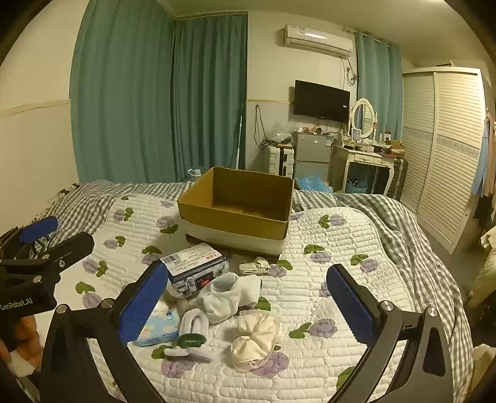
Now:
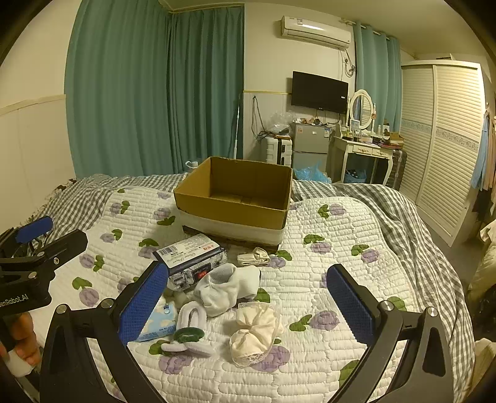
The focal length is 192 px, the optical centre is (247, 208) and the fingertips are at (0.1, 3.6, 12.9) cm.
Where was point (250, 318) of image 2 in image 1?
[251, 325]
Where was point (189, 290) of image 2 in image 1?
[191, 297]
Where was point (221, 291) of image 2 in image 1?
[223, 299]
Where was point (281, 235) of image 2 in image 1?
[282, 245]
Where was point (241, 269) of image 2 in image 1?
[243, 278]
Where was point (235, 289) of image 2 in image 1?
[237, 297]
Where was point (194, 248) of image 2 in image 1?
[197, 256]
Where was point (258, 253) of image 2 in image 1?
[259, 262]
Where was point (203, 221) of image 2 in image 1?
[206, 230]
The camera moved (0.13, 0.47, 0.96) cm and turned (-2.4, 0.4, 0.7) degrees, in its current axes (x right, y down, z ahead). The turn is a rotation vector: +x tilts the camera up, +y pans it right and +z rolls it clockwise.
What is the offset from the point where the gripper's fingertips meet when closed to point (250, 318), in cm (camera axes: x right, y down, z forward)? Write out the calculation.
Same point in image 1: (251, 325)
Lens distortion: too large to triangulate
Depth ≈ 21.7 cm
Right of the camera ≈ 0.4 cm
Down from the camera ≈ 14.2 cm
Offset = (right, down, depth) - fingertips = (0.4, 14.2, 21.7) - (0.1, 3.6, 12.9) = (0.3, 10.6, 8.8) cm
Would the fingertips close on that exact spot? no
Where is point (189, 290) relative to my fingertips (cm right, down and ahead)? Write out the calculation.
Same point in image 1: (191, 297)
Lens distortion: too large to triangulate
Depth ≈ 30.6 cm
Right of the camera ≈ -10.3 cm
Down from the camera ≈ 14.5 cm
Offset = (right, down, depth) - fingertips = (-10.3, 14.5, 30.6) - (0.1, 3.6, 12.9) = (-10.4, 10.9, 17.7) cm
Would the fingertips close on that exact spot? no
